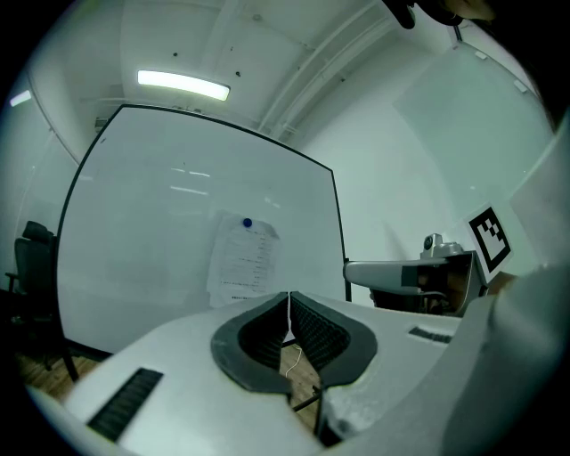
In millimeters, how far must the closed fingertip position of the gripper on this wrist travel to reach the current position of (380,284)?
87

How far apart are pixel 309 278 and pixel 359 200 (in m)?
0.931

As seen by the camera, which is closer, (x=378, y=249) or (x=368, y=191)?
(x=378, y=249)

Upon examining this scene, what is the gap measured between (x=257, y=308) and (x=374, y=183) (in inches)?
51.53

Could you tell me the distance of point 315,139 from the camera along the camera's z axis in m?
1.709

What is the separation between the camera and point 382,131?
38.24 inches

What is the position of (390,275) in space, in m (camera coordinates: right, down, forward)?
(0.102, 0.047, 0.108)

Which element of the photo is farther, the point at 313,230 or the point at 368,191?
the point at 368,191

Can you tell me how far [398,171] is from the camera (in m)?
0.866

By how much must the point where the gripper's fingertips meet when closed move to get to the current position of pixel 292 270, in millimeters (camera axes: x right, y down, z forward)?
(17, 116, 400)

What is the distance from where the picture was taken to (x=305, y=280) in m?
0.531

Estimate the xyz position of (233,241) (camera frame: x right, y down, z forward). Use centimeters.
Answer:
(-16.9, 4.8, 41.4)

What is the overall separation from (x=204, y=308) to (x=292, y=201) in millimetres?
515

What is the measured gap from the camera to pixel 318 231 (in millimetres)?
640

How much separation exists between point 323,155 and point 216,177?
5.025 feet

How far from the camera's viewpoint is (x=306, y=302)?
89mm

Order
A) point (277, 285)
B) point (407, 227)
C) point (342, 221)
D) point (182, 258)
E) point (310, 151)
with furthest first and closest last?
1. point (310, 151)
2. point (342, 221)
3. point (407, 227)
4. point (277, 285)
5. point (182, 258)

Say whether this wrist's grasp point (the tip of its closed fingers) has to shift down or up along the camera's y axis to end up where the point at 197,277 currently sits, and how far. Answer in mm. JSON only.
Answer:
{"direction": "down", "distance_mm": 91}

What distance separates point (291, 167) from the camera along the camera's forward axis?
639 mm

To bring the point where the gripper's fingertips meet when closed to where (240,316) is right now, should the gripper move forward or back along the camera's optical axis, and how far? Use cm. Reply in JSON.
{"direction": "back", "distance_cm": 4.3}

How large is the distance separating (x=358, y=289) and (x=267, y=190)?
98.9cm

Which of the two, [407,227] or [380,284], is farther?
[407,227]

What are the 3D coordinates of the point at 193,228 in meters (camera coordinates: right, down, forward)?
(-0.276, 0.004, 0.355)

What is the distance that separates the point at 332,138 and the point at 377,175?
0.831 m

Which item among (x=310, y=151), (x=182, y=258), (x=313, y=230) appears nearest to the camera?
(x=182, y=258)

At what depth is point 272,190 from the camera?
21.48 inches

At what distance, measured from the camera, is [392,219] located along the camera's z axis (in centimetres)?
88.4
